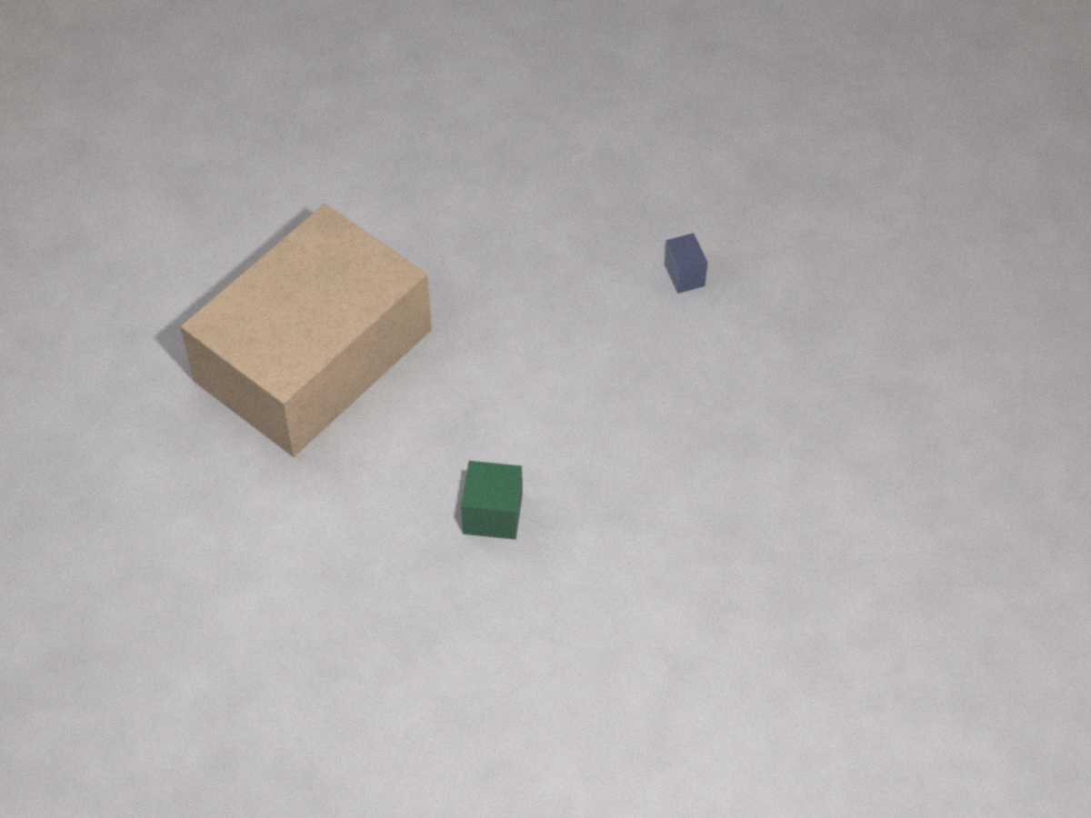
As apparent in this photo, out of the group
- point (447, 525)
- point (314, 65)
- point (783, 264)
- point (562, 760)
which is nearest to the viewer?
point (562, 760)

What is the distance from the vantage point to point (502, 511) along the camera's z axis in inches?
74.28

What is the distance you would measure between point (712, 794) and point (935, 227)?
0.688 meters

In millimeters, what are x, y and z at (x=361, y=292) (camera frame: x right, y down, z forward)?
(-178, -113, 1972)

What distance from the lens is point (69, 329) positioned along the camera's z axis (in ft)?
6.771

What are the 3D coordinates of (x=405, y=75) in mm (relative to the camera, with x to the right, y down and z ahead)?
(-155, -369, 2257)

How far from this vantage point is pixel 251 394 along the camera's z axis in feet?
6.365

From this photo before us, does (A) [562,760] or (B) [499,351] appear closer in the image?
(A) [562,760]

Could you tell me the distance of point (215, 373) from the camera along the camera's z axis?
197.0 cm

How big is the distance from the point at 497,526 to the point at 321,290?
29.0cm

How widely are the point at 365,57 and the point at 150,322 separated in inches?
16.39

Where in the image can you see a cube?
[492, 500]

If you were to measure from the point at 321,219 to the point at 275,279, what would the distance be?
8.5 centimetres

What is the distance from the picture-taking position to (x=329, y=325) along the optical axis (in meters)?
1.950

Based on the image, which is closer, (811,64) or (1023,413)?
(1023,413)

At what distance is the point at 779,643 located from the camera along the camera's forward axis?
6.126ft

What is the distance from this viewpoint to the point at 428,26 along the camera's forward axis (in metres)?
2.298

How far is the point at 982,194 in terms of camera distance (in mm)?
2163
